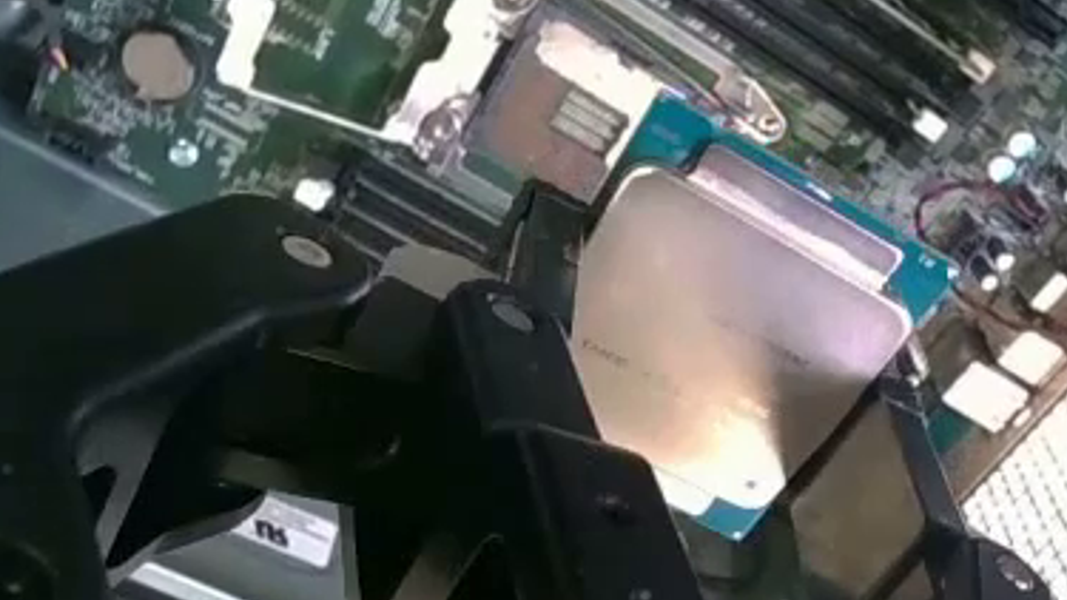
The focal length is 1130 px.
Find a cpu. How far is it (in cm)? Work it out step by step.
Position in the image: (724, 325)
Edge pixels: (587, 243), (853, 409)
Size in the image = sqrt((853 - 587)**2 + (409 - 243)**2) = 314 px
Actual size ~ 4.0 cm
Depth = focal length * actual size / size in the image = 1130 * 4.0 / 314 = 14.4 cm
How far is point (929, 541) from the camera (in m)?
0.12
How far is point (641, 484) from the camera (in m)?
0.09
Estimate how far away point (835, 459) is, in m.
0.15
